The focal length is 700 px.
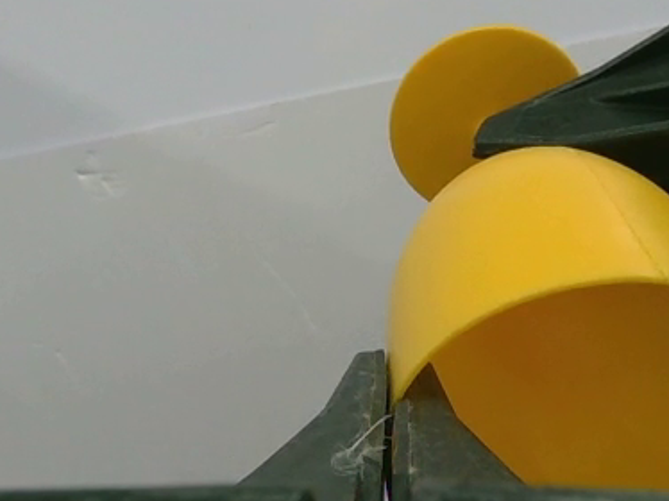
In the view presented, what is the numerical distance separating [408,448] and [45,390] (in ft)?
1.655

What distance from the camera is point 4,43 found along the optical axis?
519 millimetres

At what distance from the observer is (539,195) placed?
135mm

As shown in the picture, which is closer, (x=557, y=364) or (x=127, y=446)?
(x=557, y=364)

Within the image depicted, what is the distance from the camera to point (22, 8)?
517 millimetres

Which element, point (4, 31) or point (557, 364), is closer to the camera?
point (557, 364)

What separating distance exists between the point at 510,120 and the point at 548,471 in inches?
3.87

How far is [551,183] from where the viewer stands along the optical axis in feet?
0.458

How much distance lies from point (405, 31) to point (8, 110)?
287 mm

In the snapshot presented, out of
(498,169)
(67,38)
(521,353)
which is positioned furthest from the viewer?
(67,38)

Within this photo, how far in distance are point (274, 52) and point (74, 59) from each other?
14.1 cm

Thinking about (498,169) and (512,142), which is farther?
(512,142)

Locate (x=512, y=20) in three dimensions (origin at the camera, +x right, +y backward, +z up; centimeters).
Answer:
(12.8, -50.0, 16.4)

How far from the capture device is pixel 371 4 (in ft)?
1.656

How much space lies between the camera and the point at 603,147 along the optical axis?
18.1cm

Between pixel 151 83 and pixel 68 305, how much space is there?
172 millimetres

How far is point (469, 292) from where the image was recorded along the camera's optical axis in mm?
119

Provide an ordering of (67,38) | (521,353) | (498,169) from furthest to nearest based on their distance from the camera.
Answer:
(67,38)
(521,353)
(498,169)

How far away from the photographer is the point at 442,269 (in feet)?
0.436

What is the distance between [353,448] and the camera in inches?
3.66

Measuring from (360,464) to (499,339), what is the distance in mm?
99

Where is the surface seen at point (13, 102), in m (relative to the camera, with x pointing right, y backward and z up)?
(-0.226, -0.522, 0.104)

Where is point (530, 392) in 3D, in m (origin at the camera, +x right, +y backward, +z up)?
(0.049, -0.171, -0.036)
